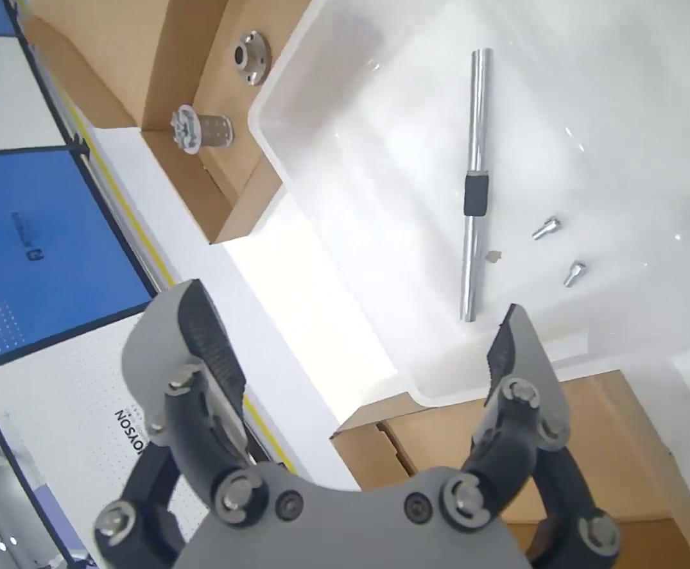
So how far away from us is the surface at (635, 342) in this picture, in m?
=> Depth: 0.223 metres.
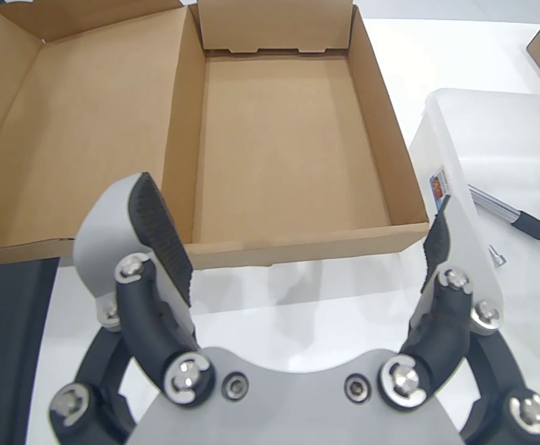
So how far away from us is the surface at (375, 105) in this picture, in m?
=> Depth: 0.291 metres.
